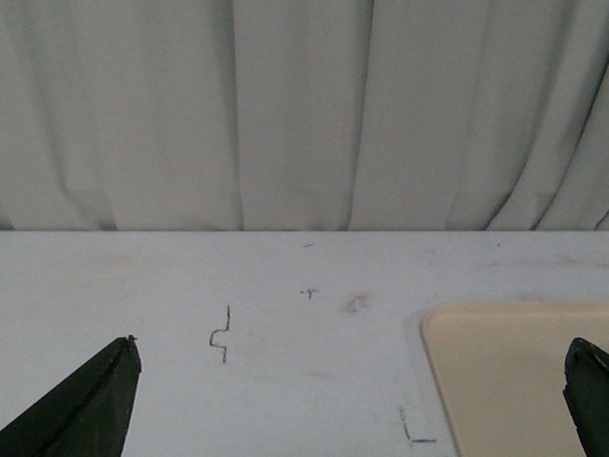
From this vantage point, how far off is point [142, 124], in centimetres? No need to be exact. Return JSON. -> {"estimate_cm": 51}
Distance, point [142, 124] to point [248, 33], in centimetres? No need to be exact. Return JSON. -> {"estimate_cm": 14}
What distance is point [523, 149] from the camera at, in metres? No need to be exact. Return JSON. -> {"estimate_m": 0.55}
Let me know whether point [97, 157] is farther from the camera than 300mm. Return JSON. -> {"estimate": true}
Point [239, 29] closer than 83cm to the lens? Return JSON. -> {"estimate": true}
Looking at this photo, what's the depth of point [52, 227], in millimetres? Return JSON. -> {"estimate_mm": 610}
